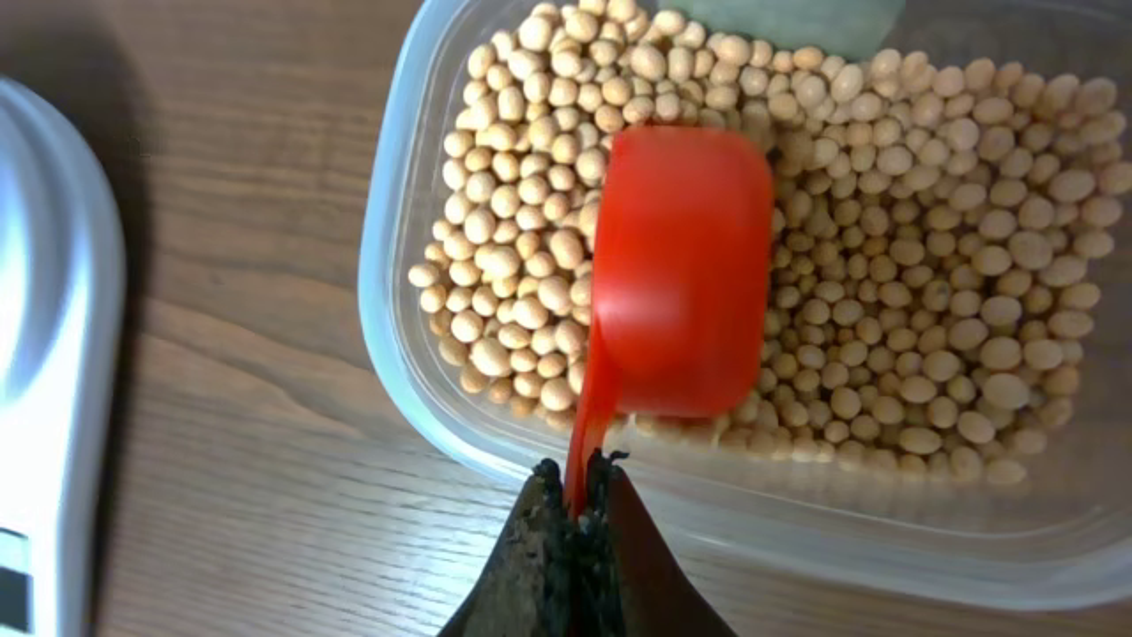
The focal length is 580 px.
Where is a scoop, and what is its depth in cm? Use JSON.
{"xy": [681, 248], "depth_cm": 10.3}
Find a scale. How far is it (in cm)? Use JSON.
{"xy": [61, 230], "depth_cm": 19.4}
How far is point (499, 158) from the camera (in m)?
0.126
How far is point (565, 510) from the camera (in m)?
0.085
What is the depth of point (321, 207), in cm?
20.4
